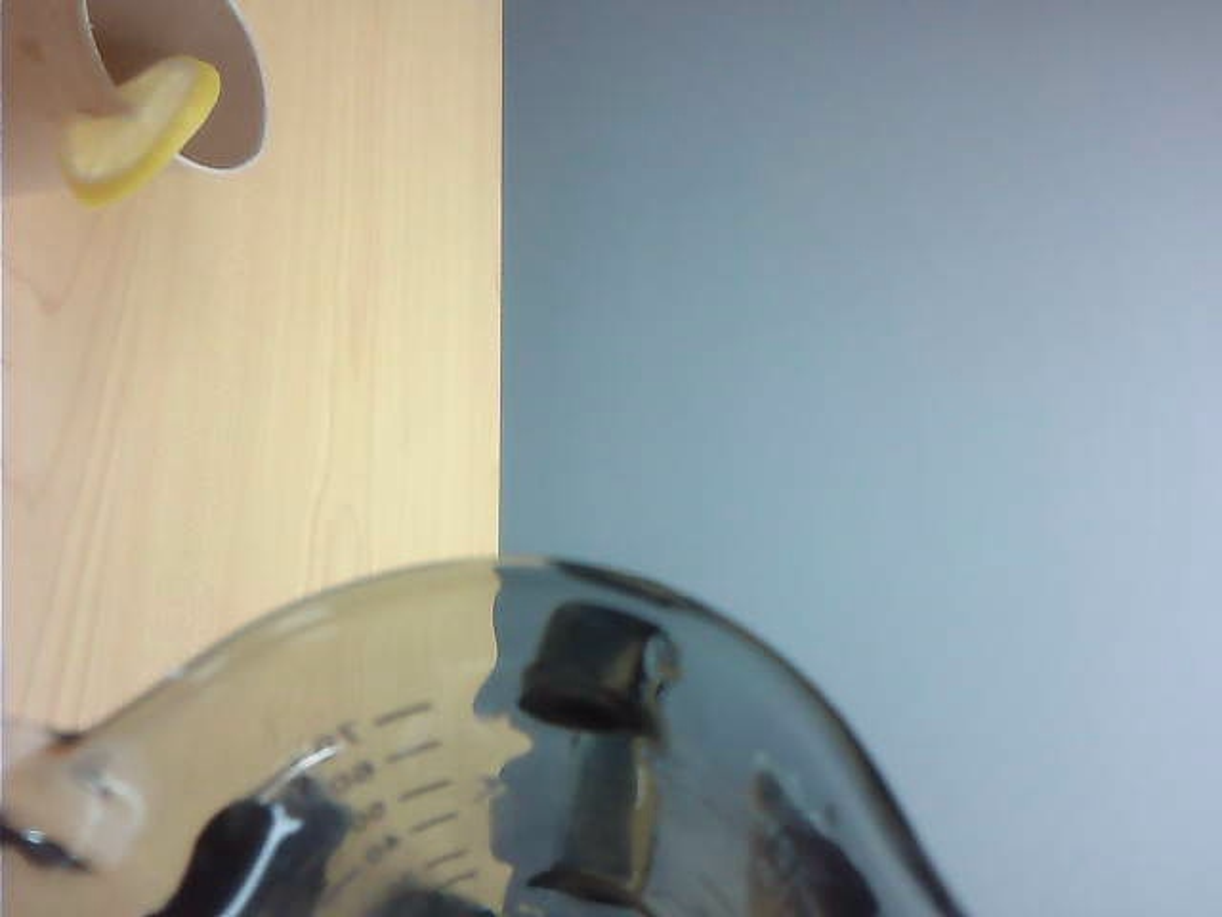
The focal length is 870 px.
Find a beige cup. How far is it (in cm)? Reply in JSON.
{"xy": [233, 106], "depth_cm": 30.7}
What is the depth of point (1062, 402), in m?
0.583
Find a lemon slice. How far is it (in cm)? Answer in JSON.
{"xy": [140, 125], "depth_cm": 24.1}
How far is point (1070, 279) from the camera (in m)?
0.597
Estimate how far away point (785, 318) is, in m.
0.648
